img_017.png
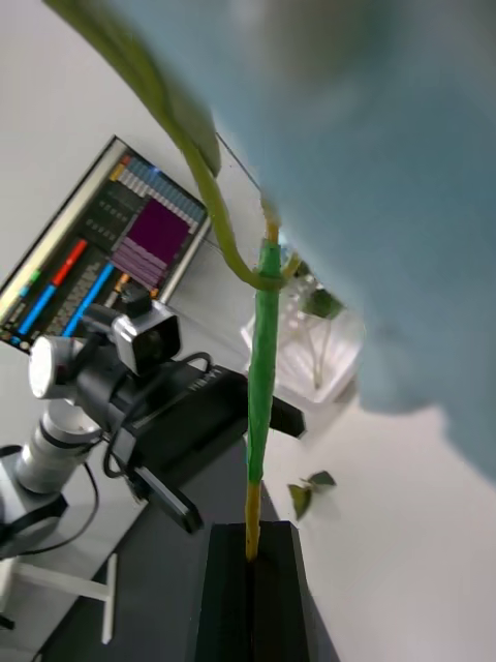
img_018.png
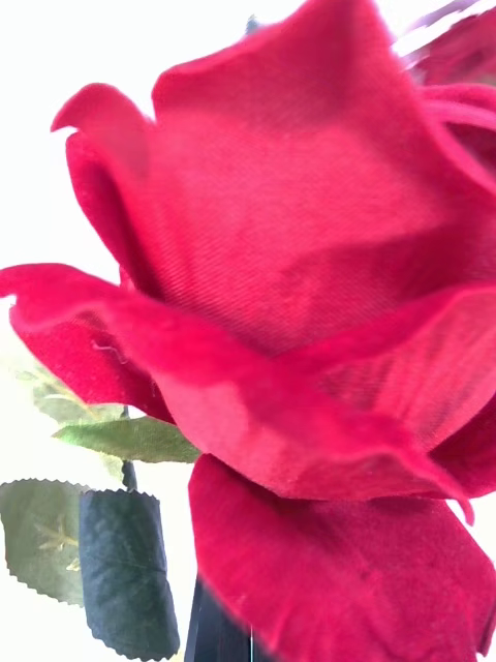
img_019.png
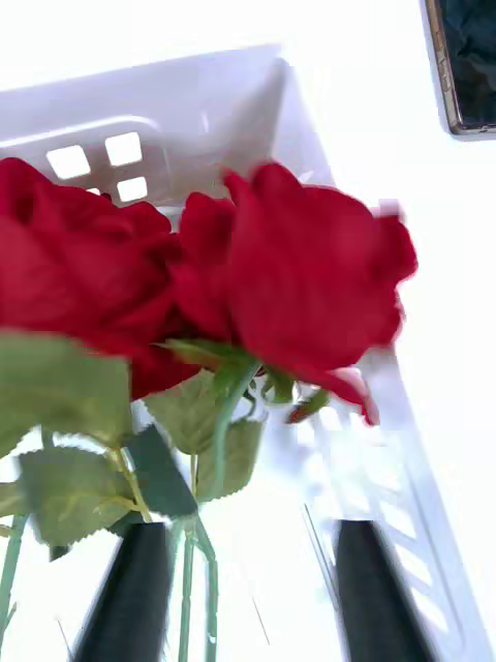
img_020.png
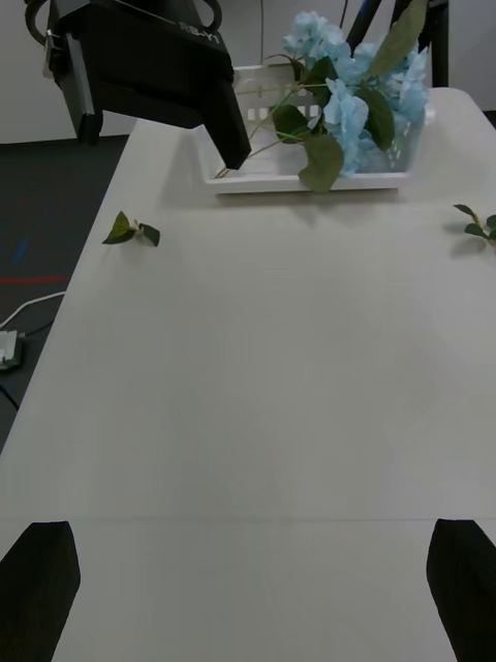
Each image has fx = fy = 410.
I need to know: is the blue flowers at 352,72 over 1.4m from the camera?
no
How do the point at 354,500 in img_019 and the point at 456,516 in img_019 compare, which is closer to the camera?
Between the point at 354,500 in img_019 and the point at 456,516 in img_019, the lens is nearest to the point at 354,500 in img_019.
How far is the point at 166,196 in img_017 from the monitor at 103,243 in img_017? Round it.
In the real scene, the point at 166,196 in img_017 and the monitor at 103,243 in img_017 are separated by 0.4m, point to point.
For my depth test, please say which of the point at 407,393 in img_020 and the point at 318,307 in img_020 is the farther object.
When the point at 407,393 in img_020 and the point at 318,307 in img_020 are compared by camera distance, the farther is the point at 318,307 in img_020.
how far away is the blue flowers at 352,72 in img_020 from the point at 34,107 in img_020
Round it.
As the crow flies, the point at 34,107 in img_020 to the blue flowers at 352,72 in img_020 is 2.3m.
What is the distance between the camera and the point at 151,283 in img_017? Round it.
The camera sees the point at 151,283 in img_017 at a depth of 2.0m.
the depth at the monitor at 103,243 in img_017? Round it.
In camera coordinates, the monitor at 103,243 in img_017 has a depth of 1.9m.
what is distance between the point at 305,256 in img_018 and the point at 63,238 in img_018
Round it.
The real-world distance between the point at 305,256 in img_018 and the point at 63,238 in img_018 is approximately 0.3m.
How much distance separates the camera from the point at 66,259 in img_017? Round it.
The point at 66,259 in img_017 has a depth from the camera of 1.8m.
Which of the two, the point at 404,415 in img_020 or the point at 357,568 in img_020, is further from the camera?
As for the point at 404,415 in img_020 and the point at 357,568 in img_020, the farther away is the point at 404,415 in img_020.
